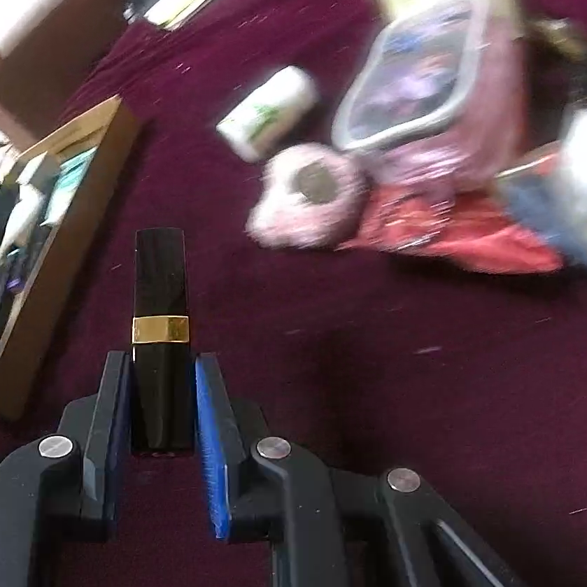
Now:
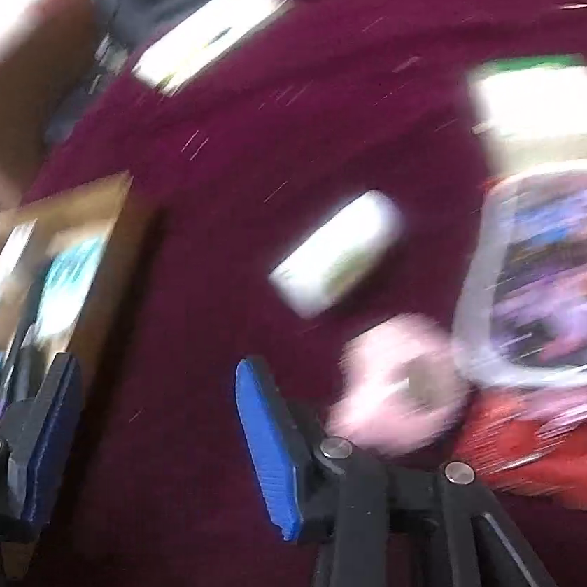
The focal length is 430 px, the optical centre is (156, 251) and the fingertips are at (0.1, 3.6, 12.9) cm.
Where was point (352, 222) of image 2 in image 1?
[274, 87]
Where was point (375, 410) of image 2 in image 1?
[276, 209]
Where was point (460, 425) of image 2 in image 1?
[357, 216]
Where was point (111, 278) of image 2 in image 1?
[98, 175]
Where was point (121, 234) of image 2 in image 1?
[108, 142]
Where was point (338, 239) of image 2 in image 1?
[258, 101]
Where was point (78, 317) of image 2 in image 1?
[70, 207]
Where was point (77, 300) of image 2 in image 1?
[70, 193]
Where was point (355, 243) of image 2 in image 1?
[274, 101]
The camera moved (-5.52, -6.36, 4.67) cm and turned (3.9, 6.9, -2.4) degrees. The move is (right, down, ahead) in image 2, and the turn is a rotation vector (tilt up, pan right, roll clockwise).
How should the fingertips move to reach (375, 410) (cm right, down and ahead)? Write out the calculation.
Match in image 1: (276, 209)
Lens distortion: too large to triangulate
Estimated depth: about 14.5 cm
Right of the camera: about 8.6 cm
Down from the camera: about 6.2 cm
Offset = (right, down, depth) - fingertips = (8.6, 6.2, 14.5) - (0.1, 3.6, 12.9) = (8.5, 2.6, 1.6) cm
Between the fingers? no
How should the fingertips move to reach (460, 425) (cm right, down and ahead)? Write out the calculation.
Match in image 1: (357, 216)
Lens distortion: too large to triangulate
Estimated depth: about 12.9 cm
Right of the camera: about 12.1 cm
Down from the camera: about 6.9 cm
Offset = (right, down, depth) - fingertips = (12.1, 6.9, 12.9) - (0.1, 3.6, 12.9) = (12.0, 3.3, 0.0) cm
Between the fingers? no
